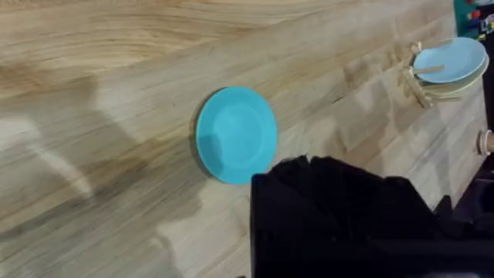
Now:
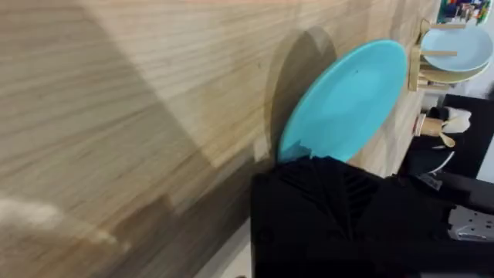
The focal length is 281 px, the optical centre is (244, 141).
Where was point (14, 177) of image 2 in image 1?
[54, 147]
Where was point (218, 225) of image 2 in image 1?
[159, 189]
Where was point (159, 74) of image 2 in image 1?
[108, 112]
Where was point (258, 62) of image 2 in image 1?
[172, 103]
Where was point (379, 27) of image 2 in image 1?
[316, 64]
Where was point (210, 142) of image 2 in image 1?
[144, 142]
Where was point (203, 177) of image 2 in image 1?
[142, 159]
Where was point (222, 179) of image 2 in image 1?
[157, 162]
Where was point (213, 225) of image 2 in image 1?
[155, 188]
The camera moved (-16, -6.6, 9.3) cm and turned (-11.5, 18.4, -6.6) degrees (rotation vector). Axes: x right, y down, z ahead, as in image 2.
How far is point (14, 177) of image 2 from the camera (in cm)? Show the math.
Match in image 1: (54, 147)
Lens distortion: small
Corrected for the turn = (54, 147) rotated by (11.5, -18.4, 6.6) degrees = (-127, 44)
Shift in x = -127 - 14 = -141 px
Pixels from centre = -127 - 244 = -371 px
Depth = (focal length * move right - pixels from centre * move ahead) / shift = (281 * (-16) - (-371) * 9.3) / (-141) = (-4496 - (-3450.3)) / (-141) = -1045.7 / (-141) = 7.4 cm
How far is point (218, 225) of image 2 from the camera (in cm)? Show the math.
Match in image 1: (159, 189)
Lens distortion: small
Corrected for the turn = (159, 189) rotated by (11.5, -18.4, 6.6) degrees = (45, 118)
Shift in x = 45 - 218 = -173 px
Pixels from centre = 45 - 244 = -199 px
Depth = (focal length * move right - pixels from centre * move ahead) / shift = (281 * (-16) - (-199) * 9.3) / (-173) = (-4496 - (-1850.7)) / (-173) = -2645.3 / (-173) = 15.3 cm
